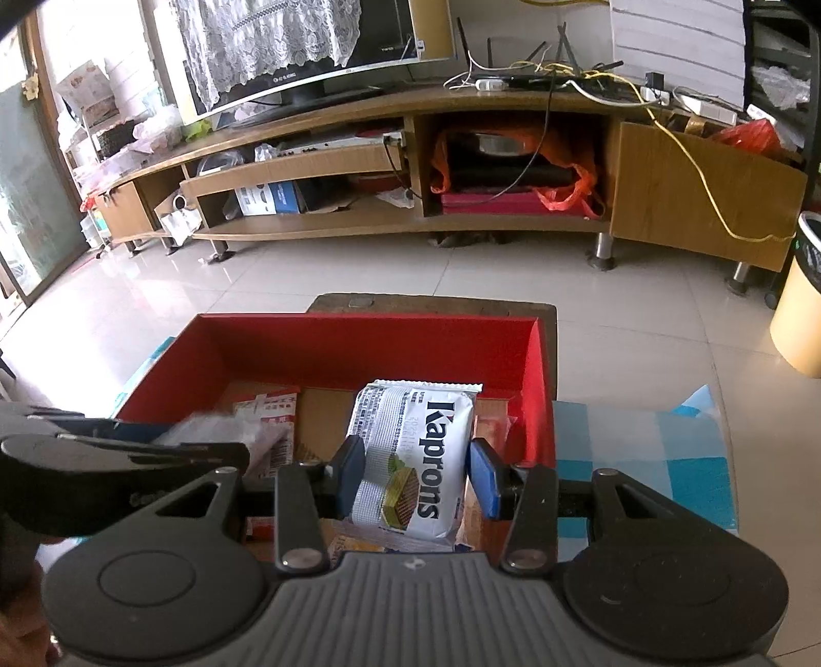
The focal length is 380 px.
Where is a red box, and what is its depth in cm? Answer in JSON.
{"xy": [220, 357], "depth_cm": 31.6}
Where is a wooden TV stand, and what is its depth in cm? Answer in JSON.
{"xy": [654, 195], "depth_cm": 55.7}
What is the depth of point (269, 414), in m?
0.279
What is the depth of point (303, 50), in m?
0.712
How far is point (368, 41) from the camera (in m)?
0.675
